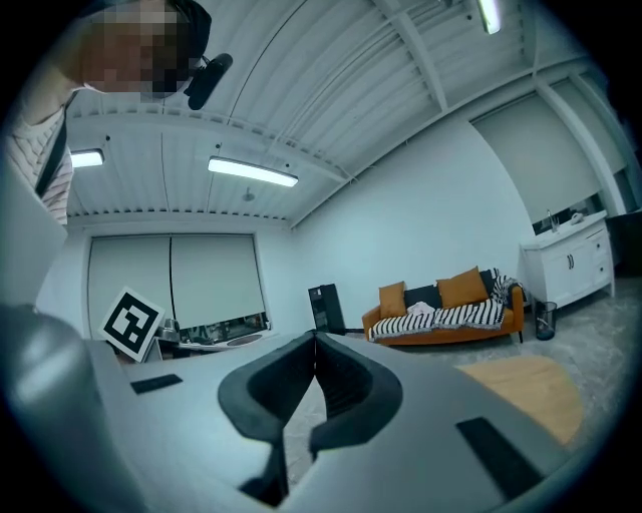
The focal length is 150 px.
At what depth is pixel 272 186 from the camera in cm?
247.0

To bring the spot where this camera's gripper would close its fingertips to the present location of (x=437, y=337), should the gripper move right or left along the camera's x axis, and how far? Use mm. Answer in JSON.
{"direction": "right", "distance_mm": 1151}

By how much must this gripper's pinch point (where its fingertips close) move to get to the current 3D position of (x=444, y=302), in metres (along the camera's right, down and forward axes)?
(1.446, 0.433, 1.276)

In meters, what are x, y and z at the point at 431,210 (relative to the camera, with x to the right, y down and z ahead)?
(1.507, -0.638, 1.670)

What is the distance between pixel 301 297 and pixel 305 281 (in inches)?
15.40

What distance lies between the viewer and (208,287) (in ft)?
8.049

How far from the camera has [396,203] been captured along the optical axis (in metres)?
2.019

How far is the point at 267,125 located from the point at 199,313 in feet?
10.076

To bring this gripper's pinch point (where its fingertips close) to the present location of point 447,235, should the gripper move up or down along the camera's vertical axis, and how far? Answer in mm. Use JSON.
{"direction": "up", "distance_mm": 345}

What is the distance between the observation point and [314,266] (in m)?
3.341

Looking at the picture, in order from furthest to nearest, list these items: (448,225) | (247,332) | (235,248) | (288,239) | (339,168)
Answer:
(288,239), (235,248), (247,332), (339,168), (448,225)

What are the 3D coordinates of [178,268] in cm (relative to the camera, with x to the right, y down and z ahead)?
(-253.7, 16.1, 218.3)

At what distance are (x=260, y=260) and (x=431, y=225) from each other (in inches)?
121.84

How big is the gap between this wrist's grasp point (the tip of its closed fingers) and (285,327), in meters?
3.279

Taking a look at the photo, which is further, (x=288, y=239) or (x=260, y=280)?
(x=288, y=239)

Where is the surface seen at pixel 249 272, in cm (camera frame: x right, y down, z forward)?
(-144.1, 27.3, 304.2)

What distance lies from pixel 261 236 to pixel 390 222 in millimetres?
2623

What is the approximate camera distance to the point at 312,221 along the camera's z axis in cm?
336.0

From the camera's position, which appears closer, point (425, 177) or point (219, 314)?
point (425, 177)

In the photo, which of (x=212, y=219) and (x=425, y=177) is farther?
(x=212, y=219)

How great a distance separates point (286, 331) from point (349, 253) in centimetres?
205.2

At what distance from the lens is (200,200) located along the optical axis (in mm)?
2169

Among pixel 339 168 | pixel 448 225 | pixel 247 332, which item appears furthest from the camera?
pixel 247 332

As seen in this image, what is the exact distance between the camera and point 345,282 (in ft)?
9.064

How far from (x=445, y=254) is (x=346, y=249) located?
5.211 feet

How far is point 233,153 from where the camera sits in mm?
1587

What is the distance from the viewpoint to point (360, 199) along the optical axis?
2464 mm
